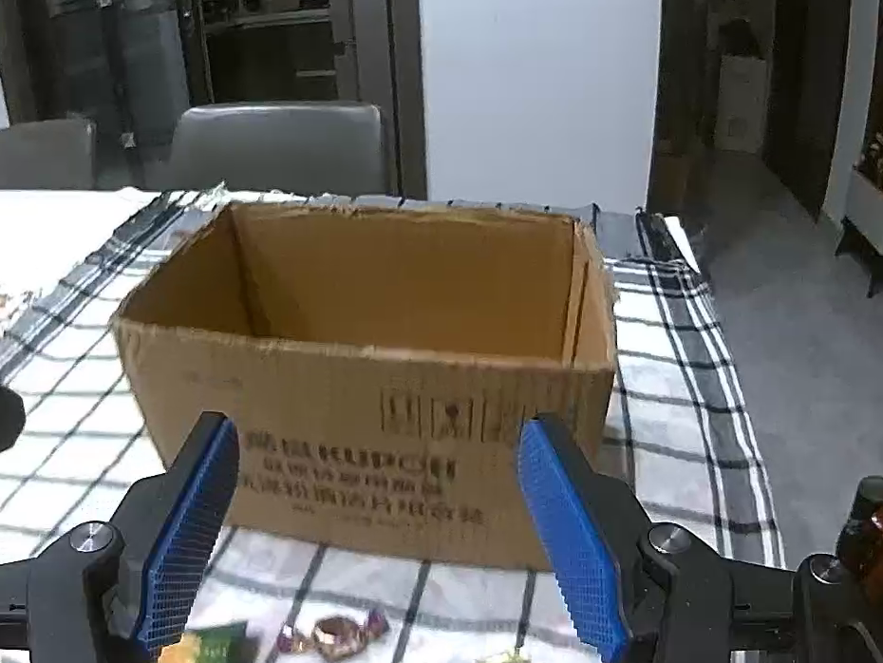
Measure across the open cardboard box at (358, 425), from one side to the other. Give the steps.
True span ≈ 20.7 cm
Edges: (349, 549), (376, 203)
Apparent span = √((376 − 349)² + (549 − 203)²) = 347 px
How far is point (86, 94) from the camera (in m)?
1.85
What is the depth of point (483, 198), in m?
1.54
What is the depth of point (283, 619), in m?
0.27
